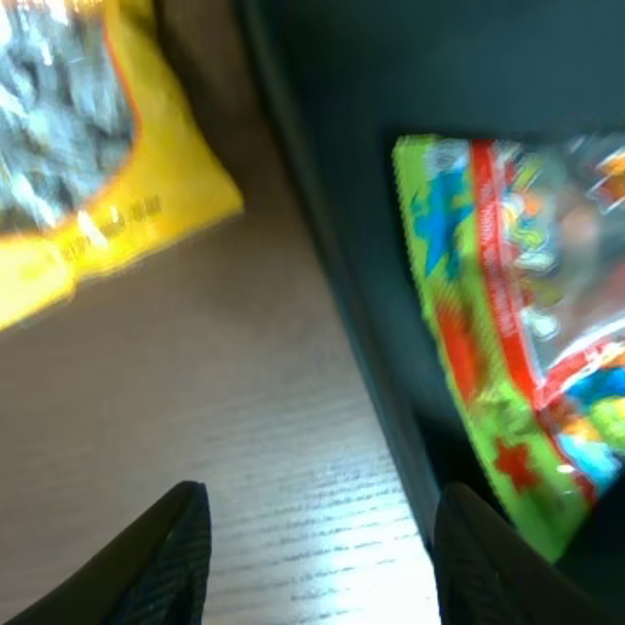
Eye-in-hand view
**Question:** Horizontal and vertical move so the jaws point at the yellow packet in centimeters? Reply in plain English.
**Answer:** Move the gripper 7.6 centimetres left and 3.4 centimetres up.

**Question:** find the forward offset of the yellow packet from the fingertips along the gripper's axis
Answer in centimeters. Reply in plain English.
**Answer:** Close to 10.7 centimetres.

